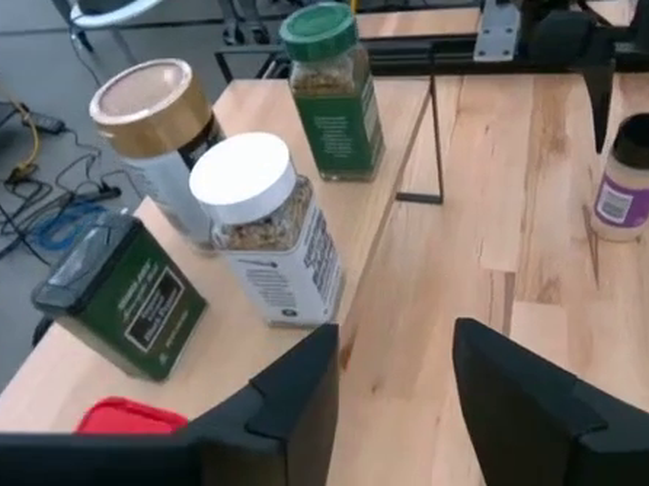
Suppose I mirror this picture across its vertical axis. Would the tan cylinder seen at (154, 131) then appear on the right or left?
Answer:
right
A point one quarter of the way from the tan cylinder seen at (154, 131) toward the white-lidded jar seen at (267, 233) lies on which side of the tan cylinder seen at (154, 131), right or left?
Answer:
right
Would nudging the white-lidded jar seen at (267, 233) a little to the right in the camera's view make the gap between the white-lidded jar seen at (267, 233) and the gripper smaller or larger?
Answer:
smaller
